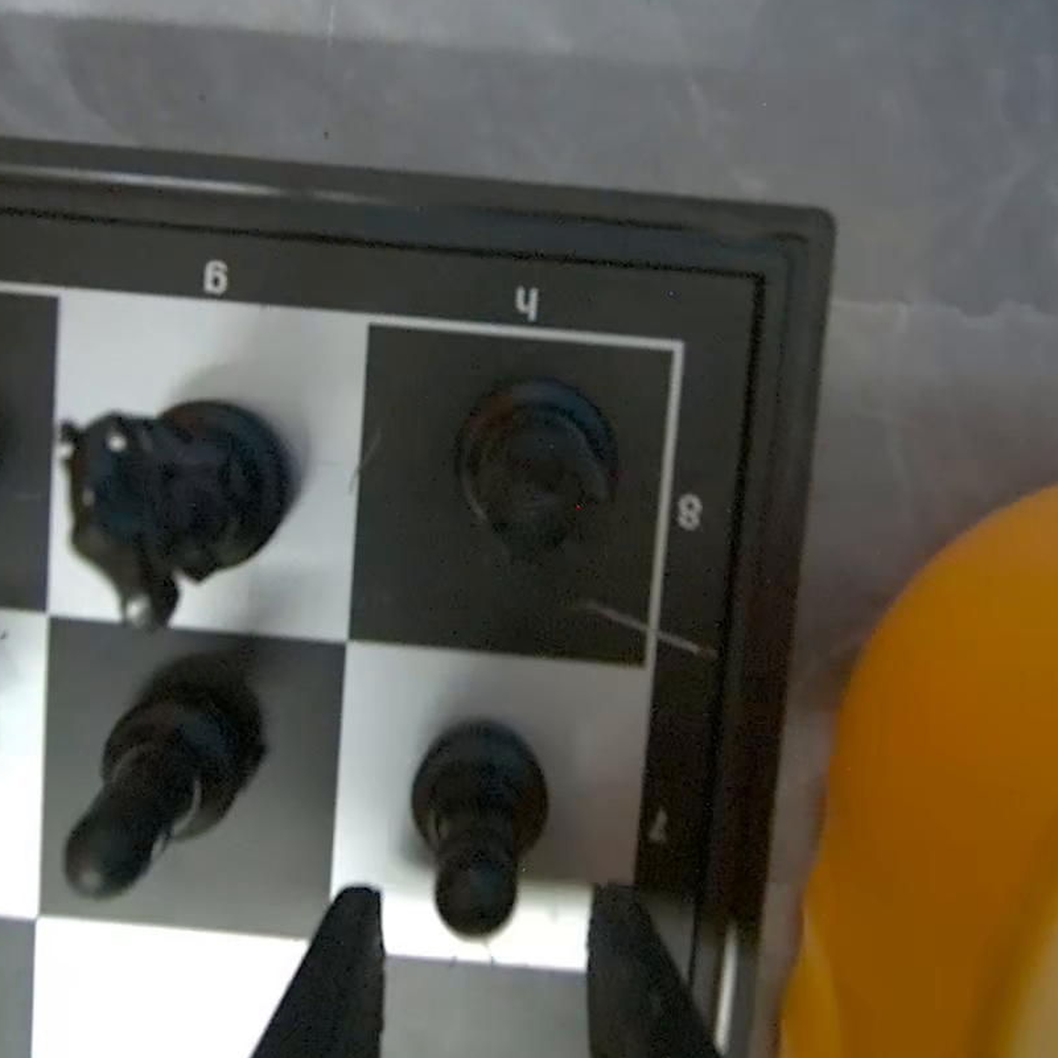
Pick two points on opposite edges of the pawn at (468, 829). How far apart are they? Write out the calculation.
Physical span: about 2.1 cm
Edge pixels: (438, 912), (507, 728)
Apparent span = sqrt((507 - 438)^2 + (912 - 728)^2) = 197 px
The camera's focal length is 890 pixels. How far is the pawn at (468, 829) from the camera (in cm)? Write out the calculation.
Distance from the camera = focal length * physical span / apparent span = 890 * 2.1 / 197 = 9.5 cm
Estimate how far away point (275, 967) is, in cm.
10.8
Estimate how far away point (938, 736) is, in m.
0.086
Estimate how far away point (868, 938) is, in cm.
8.6
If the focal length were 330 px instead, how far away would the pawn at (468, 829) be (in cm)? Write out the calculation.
Distance from the camera = focal length * physical span / apparent span = 330 * 2.1 / 197 = 3.5 cm
